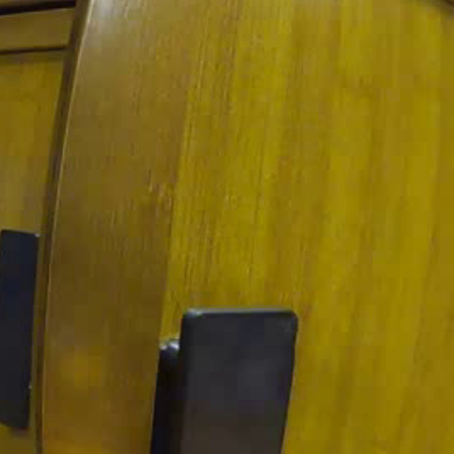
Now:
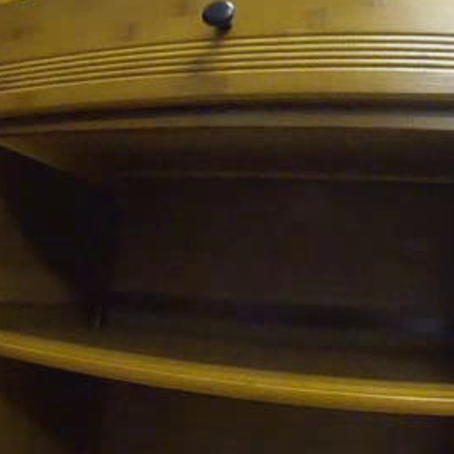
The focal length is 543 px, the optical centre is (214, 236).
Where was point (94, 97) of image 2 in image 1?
out of view
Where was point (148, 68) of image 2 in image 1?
out of view
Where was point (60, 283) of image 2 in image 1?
out of view
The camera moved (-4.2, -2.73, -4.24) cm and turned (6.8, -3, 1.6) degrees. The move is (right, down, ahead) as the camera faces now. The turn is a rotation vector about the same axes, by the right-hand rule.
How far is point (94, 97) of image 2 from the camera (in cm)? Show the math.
Match in image 1: out of view, so can't triangulate
Estimated depth ≈ 44.2 cm
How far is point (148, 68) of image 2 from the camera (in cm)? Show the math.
Match in image 1: out of view, so can't triangulate
Estimated depth ≈ 43.2 cm
